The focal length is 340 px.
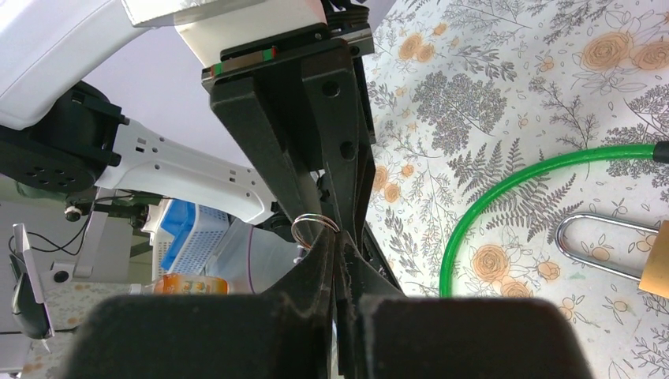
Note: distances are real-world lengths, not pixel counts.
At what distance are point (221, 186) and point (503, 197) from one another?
0.32 m

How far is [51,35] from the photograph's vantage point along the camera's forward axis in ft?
0.65

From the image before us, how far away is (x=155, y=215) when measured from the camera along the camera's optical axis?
4.290 feet

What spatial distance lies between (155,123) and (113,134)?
378 millimetres

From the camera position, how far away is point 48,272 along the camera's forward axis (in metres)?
0.65

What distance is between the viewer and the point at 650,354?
25.5 centimetres

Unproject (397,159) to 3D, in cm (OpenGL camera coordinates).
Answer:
(8.8, 5.1, -50.8)

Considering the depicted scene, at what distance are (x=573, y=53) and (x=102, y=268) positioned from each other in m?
2.75

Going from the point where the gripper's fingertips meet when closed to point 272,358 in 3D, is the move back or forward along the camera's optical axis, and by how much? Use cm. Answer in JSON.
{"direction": "back", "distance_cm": 11.7}

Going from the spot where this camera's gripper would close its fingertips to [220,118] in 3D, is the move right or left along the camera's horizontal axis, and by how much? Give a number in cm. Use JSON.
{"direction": "left", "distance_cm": 5.0}

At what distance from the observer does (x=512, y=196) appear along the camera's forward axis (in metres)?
0.36

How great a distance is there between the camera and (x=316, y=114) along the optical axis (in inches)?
5.97

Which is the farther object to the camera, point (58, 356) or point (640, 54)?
point (58, 356)

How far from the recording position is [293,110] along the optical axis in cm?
16.3

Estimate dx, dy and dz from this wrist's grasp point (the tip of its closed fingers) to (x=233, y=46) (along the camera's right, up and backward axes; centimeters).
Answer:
(-4.5, 8.3, 0.0)

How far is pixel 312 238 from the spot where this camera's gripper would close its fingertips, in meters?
0.03

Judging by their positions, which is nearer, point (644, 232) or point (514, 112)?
point (644, 232)

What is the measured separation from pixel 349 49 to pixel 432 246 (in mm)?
319

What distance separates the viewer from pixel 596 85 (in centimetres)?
32.8

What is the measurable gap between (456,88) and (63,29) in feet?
1.36

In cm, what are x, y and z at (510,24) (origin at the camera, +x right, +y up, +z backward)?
(21.4, 21.0, -42.0)

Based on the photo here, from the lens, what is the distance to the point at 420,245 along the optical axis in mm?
436

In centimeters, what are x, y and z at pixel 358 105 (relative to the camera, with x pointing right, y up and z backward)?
(1.1, 4.5, -17.3)

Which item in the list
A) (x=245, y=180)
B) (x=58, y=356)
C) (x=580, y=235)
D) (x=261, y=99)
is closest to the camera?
(x=261, y=99)

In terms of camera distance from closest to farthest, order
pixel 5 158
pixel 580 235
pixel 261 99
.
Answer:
pixel 261 99 → pixel 5 158 → pixel 580 235

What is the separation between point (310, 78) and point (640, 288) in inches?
12.12

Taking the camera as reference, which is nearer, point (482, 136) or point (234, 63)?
point (234, 63)
